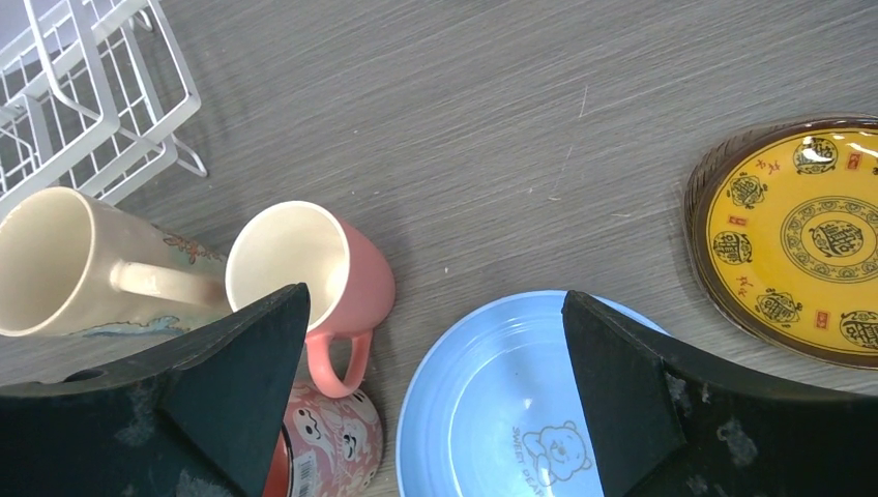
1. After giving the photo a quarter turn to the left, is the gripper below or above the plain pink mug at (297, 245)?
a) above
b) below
a)
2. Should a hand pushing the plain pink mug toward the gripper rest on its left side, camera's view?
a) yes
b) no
a)
